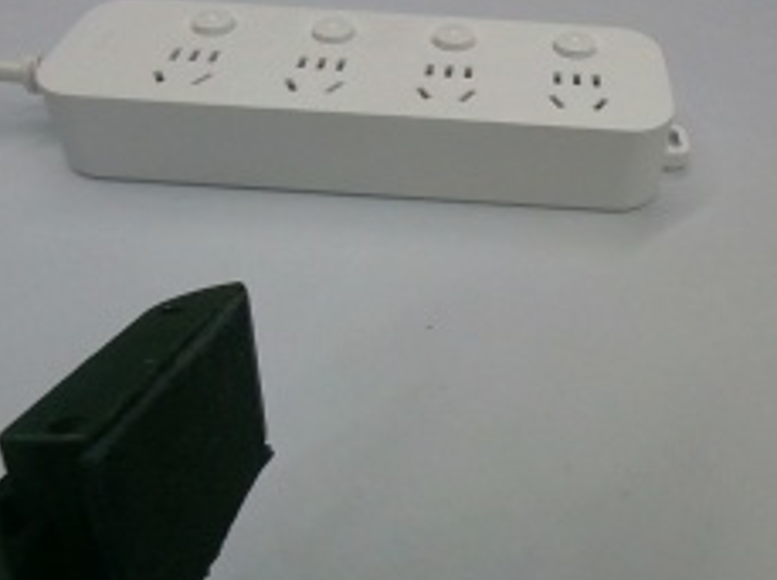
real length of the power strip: 20 centimetres
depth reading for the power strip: 23 centimetres
